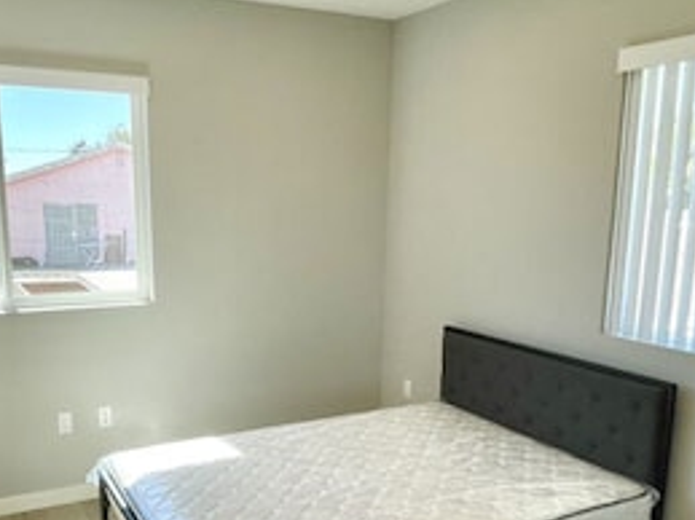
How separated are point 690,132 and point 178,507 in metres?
2.31

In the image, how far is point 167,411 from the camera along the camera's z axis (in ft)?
12.1

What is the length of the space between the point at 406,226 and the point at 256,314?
1.05 meters

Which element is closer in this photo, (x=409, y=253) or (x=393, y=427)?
(x=393, y=427)

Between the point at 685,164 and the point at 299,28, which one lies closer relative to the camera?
the point at 685,164

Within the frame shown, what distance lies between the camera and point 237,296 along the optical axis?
153 inches

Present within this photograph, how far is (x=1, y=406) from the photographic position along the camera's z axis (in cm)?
322

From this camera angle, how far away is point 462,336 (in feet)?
11.8

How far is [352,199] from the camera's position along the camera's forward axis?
424 centimetres

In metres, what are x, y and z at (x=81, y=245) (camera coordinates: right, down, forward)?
(-1.37, -0.06, 3.47)

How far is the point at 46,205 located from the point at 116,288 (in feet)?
1.78

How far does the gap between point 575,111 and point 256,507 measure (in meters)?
2.13

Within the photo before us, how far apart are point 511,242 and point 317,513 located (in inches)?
68.2

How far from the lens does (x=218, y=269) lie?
3.80 metres

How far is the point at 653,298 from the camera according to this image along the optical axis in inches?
111

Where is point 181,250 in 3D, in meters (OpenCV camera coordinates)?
(-0.91, -0.04, 3.67)

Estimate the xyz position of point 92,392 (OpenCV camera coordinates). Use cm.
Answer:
(-135, 70, 346)

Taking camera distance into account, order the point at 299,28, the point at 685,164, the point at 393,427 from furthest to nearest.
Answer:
the point at 299,28 > the point at 393,427 > the point at 685,164

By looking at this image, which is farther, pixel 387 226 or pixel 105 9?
pixel 387 226

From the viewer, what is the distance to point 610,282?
296 cm

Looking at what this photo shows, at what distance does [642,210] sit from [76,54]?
103 inches

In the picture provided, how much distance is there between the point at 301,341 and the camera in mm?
4119

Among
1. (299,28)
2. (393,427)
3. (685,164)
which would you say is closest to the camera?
(685,164)
